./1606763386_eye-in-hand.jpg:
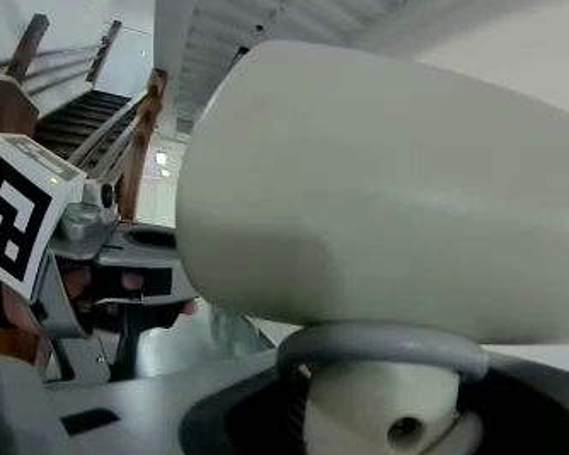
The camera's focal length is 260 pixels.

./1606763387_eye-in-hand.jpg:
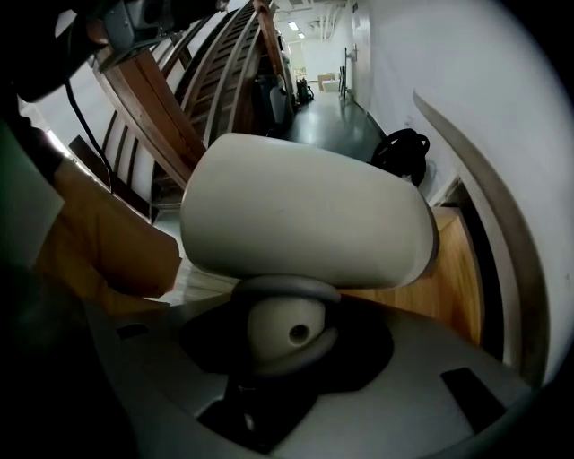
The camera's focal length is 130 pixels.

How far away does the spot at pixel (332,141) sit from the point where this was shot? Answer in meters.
1.48 m.
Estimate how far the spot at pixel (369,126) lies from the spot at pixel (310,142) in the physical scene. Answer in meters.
0.99 m.
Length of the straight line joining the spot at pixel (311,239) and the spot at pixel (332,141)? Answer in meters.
1.88 m.
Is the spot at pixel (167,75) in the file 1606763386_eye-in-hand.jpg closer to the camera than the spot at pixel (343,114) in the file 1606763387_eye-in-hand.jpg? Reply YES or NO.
NO.
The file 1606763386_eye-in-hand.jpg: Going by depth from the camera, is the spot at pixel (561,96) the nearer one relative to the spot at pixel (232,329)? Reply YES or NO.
YES.
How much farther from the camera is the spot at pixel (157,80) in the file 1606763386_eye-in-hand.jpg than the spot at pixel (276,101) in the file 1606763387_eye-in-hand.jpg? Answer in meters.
1.43 m.
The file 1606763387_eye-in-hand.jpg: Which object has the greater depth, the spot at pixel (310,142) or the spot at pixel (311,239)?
The spot at pixel (310,142).
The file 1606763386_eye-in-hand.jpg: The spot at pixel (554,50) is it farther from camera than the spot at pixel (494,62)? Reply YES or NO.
NO.
